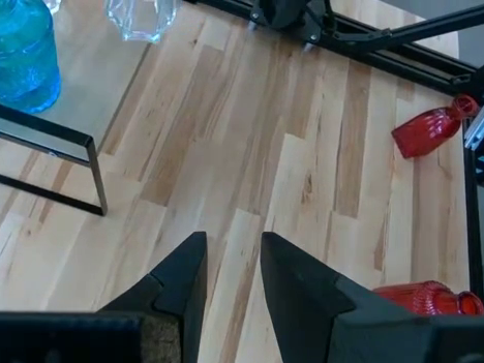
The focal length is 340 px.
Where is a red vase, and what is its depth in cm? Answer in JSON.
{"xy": [423, 133], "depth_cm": 50.4}
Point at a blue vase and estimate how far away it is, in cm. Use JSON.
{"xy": [0, 30], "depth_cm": 22.3}
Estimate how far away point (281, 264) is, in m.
0.09
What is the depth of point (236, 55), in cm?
55.5
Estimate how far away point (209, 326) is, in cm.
39.5
